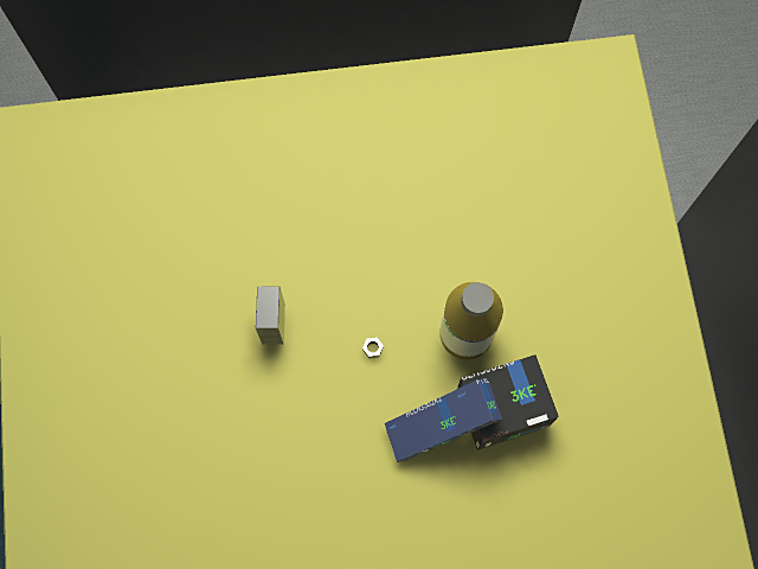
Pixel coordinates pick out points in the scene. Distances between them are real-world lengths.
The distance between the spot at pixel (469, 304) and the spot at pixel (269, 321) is 0.21 m.
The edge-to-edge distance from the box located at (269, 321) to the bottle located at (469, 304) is 0.17 m.
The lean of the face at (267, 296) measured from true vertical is 90 deg.
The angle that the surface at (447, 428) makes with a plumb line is 50 deg.
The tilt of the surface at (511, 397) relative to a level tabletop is 0 deg.
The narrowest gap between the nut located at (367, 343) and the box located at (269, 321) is 0.08 m.
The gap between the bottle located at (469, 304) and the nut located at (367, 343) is 0.06 m.
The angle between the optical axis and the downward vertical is 17 deg.
